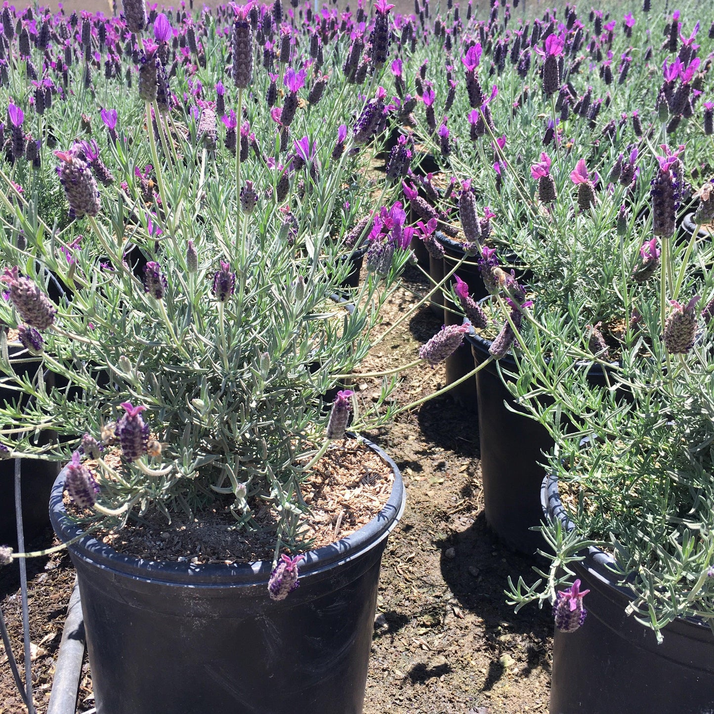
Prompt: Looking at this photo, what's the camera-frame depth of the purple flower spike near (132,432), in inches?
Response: 30.3 in

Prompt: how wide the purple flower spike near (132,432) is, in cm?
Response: 2.1 cm

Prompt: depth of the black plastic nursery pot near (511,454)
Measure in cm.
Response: 128.7 cm

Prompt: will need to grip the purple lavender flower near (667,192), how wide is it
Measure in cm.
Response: 2.3 cm

